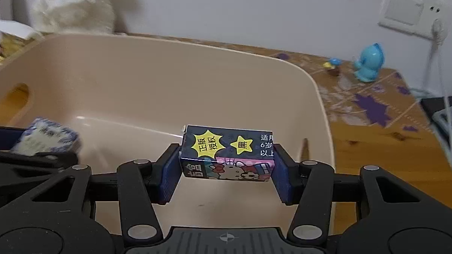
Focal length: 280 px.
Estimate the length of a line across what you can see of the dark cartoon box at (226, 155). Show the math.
Physical size ≈ 2.6 cm
Edges: (225, 180), (229, 129)
Apparent size = √((229 − 225)² + (180 − 129)²) = 51 px
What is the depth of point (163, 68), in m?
0.29
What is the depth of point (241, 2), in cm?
49.5
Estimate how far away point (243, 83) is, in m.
0.28
